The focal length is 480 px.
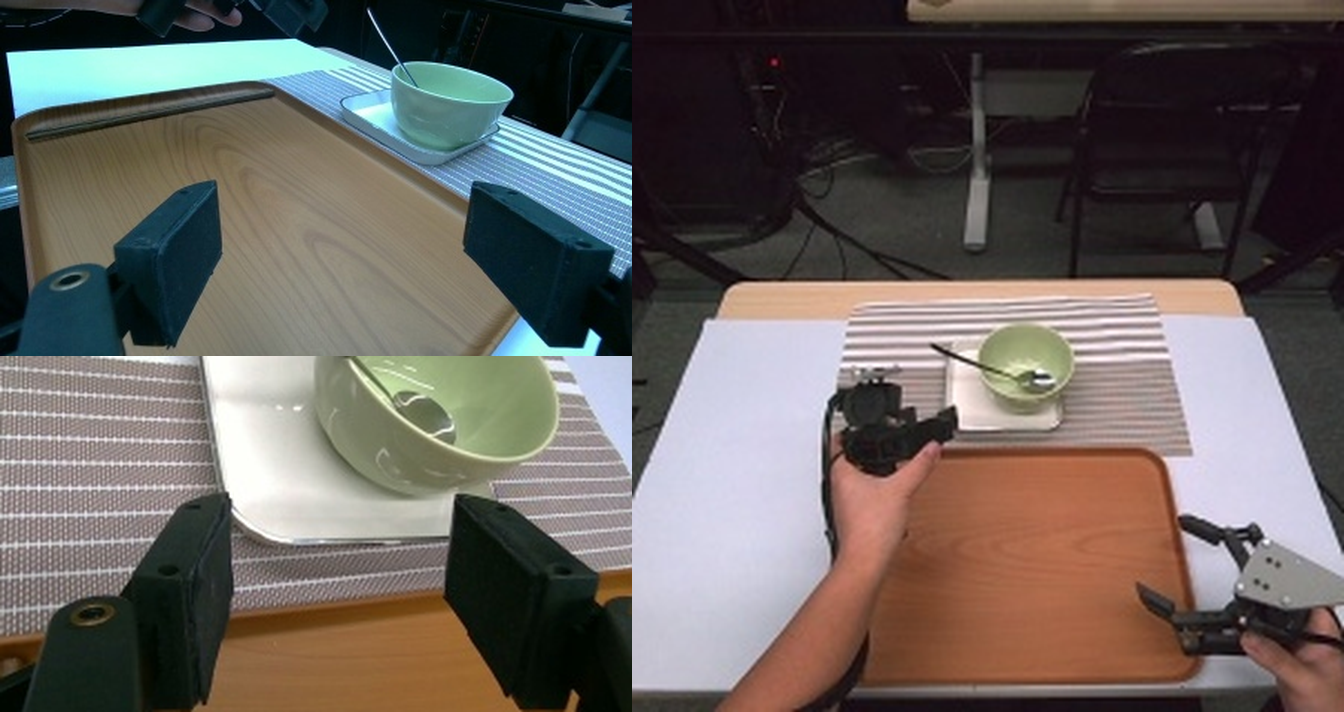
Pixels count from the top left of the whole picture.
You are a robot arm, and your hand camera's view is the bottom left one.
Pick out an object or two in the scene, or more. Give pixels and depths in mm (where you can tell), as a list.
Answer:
- shiny green bowl [439,379]: 277 mm
- thin metal spoon [367,370]
- flat white square plate [267,432]: 244 mm
- striped mat [5,432]: 197 mm

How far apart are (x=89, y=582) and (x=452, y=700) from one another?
0.157 m

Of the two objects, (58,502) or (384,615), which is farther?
(384,615)

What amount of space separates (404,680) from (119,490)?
145mm

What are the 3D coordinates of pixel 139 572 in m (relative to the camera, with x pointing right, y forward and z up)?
(-0.028, 0.077, -0.006)

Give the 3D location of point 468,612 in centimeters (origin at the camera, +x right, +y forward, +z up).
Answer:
(3.1, 10.0, -1.6)

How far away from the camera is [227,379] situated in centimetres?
25.2

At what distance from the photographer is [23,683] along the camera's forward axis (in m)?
0.072

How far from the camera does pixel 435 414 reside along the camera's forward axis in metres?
0.271

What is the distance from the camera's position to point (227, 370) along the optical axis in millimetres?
255

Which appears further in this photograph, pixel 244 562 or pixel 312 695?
pixel 244 562

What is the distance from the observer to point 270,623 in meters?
0.192

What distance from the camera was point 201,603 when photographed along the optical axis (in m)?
0.083

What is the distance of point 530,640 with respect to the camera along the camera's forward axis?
0.079 m

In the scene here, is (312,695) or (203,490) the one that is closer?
(312,695)

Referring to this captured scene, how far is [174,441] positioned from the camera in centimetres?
22.5

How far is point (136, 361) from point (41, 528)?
102 mm

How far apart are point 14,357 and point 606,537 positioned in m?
0.343
